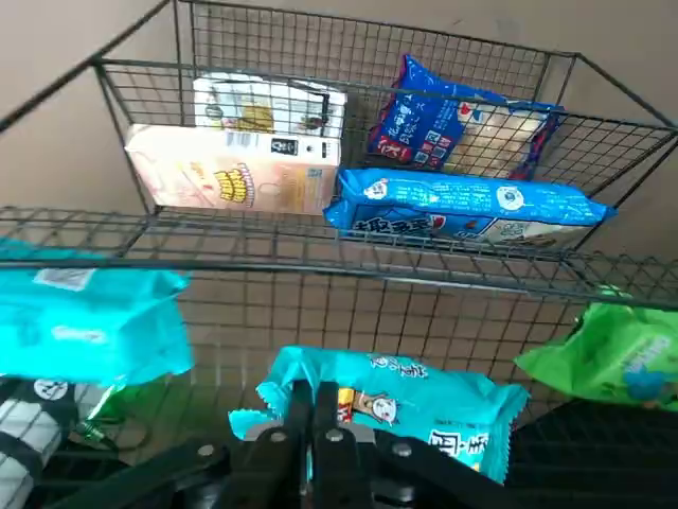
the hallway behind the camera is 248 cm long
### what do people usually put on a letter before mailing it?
a postage stamp

### How far away does the spot at (331, 133) sit from the point where this was shot?
about 44.0 cm

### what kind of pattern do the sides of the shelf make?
the thin black wires cross each other to make a grid.

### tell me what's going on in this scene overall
a black wire rack stands against a plain beige wall, with colorful packages on its upper and lower levels. a dark gripper pokes in from the bottom edge, right in front of one of the packages.

### Checking: how far is the spot at (287, 453) from the teal chip bag located at (425, 409)?
about 6.3 cm

### Work out how far the spot at (287, 453) is from the camera's viewpoint.
about 10.2 cm

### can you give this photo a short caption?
packaged snacks sit on black wire shelves as a dark gripper reaches in.

### What's the range from the camera to the teal chip bag located at (425, 409)?
about 14.7 cm

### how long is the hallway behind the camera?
it's 248 cm long.

